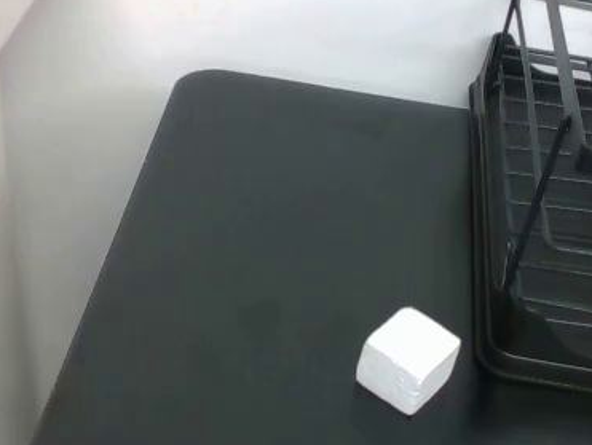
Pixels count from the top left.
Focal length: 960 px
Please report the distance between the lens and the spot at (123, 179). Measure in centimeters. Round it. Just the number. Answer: 80
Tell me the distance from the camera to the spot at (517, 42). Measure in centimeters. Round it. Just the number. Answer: 70
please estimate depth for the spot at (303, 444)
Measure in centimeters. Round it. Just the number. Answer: 46
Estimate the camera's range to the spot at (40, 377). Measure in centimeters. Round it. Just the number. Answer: 95
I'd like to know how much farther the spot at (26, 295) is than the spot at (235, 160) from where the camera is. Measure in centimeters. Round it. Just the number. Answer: 25
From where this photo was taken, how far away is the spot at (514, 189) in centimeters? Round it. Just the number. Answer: 62
